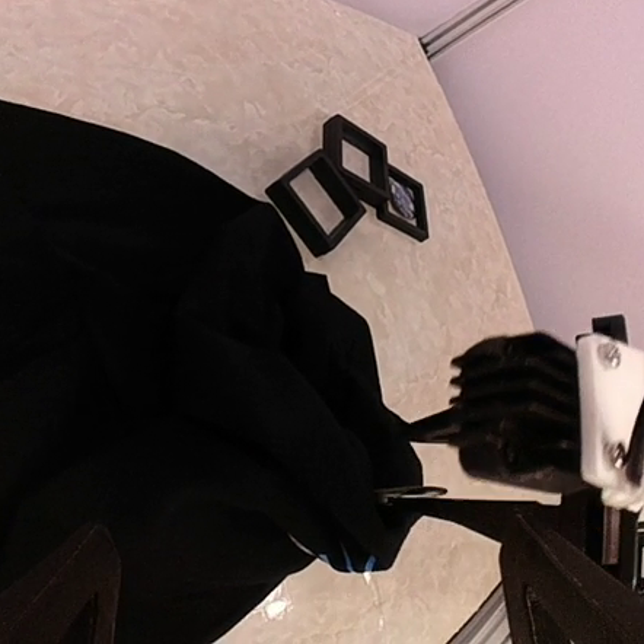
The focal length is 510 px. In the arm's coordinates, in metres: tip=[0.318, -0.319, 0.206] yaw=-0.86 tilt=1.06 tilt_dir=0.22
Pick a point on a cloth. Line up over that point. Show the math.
Cloth: at (123, 356)
Spot straight below the gripper: (56, 514)
Offset right in the picture ≈ 0.020 m
Offset up in the picture ≈ 0.087 m
Picture right, in the arm's axes = (cos(yaw), sin(yaw)) = (cos(-0.86), sin(-0.86)) = (0.652, -0.758)
Picture up, in the arm's axes = (-sin(yaw), cos(yaw)) = (0.758, 0.652)
Move = offset right * picture right + offset up * picture up = 0.020 * (0.652, -0.758) + 0.087 * (0.758, 0.652) = (0.079, 0.042) m
New position = tip + move = (0.318, -0.319) + (0.079, 0.042) = (0.397, -0.277) m
Distance to move = sqrt(0.079^2 + 0.042^2) = 0.089 m
Lined up already (within 0.02 m)? 0.089 >= 0.02, so no
